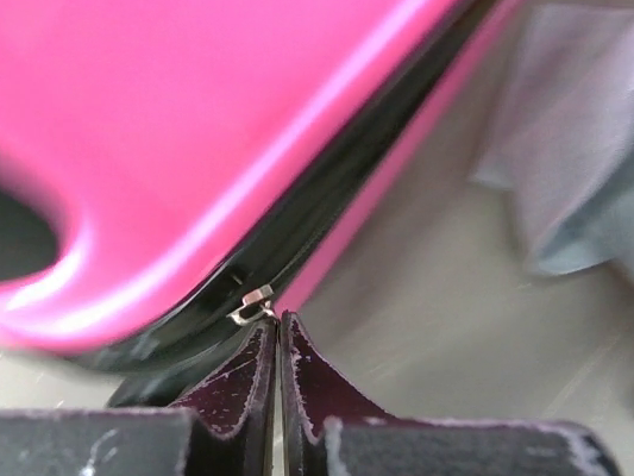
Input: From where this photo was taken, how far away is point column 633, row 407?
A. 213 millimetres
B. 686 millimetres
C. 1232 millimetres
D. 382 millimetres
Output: A.
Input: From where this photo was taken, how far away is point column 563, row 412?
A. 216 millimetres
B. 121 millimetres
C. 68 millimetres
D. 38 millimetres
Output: A.
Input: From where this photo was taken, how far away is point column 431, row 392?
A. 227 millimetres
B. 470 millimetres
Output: A.
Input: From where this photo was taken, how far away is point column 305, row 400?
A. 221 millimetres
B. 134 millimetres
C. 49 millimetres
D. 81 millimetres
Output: D.
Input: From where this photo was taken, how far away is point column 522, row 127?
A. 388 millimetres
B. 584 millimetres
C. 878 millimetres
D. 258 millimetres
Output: D.
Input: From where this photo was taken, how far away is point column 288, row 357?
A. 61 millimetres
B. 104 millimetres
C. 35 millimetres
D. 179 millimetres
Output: B.
